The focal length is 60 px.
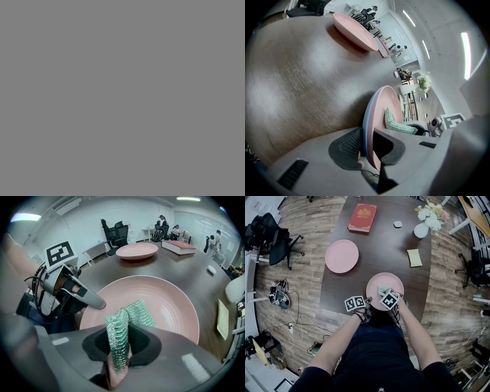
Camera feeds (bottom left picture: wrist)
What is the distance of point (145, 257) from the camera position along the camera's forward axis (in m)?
0.23

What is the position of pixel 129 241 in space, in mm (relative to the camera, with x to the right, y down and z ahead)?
(320, -2607, 2248)

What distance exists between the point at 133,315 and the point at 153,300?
6.6 cm

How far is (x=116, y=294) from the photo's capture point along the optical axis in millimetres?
160

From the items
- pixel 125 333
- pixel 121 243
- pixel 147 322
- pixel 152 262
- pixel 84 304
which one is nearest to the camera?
pixel 125 333

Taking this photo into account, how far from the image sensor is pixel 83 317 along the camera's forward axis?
124 mm

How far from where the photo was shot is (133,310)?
119 millimetres

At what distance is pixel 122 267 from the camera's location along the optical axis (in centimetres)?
26.3

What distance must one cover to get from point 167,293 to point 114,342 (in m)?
0.14

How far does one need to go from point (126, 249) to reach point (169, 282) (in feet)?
1.21

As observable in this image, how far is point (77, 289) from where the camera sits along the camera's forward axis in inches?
4.16

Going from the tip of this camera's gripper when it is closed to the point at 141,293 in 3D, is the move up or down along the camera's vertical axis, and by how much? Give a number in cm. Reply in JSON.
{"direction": "up", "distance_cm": 5.6}

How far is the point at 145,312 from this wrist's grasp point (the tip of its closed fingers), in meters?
0.06

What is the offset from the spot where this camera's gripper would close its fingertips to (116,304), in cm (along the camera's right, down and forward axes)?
(-1.0, -2.6, 4.8)

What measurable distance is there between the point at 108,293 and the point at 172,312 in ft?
0.54

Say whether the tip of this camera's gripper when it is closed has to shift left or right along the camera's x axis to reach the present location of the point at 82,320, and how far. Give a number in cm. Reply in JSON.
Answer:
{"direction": "left", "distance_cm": 9.3}

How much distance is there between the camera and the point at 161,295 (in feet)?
0.41

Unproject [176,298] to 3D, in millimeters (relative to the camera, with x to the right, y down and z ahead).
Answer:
(120, 9, 102)

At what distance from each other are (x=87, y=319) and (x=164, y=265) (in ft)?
1.11

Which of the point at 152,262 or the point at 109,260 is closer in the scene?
the point at 152,262

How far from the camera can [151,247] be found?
0.28 m

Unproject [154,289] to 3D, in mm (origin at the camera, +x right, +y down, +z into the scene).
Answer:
(81, -13, 136)

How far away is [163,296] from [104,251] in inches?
134.27

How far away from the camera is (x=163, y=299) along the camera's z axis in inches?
4.81

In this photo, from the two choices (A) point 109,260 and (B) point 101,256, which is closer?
(A) point 109,260

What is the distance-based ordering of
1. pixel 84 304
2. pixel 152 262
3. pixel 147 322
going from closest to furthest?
1. pixel 147 322
2. pixel 84 304
3. pixel 152 262
